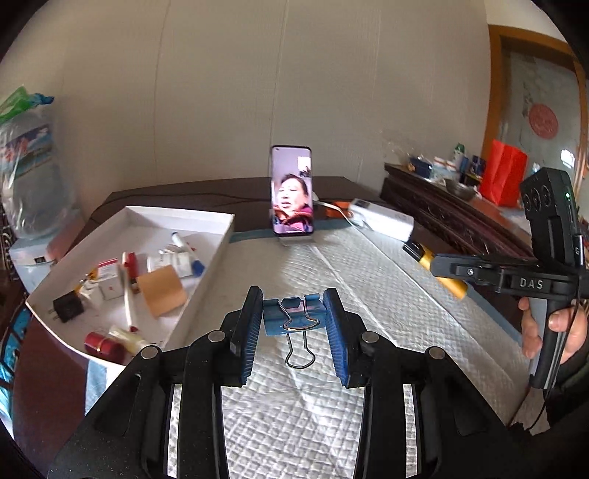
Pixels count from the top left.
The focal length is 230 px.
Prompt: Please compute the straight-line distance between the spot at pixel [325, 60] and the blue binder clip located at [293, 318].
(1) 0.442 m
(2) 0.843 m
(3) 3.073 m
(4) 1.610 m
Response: 2

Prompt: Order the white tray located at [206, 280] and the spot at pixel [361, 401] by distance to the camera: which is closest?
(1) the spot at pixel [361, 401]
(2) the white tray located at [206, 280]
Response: 1

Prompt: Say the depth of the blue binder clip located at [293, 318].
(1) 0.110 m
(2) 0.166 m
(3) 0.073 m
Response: 1

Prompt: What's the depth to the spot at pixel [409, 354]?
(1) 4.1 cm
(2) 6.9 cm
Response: 2

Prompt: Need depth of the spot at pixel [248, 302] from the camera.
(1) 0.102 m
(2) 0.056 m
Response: 1

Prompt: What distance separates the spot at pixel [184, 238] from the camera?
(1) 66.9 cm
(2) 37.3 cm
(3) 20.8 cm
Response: 2

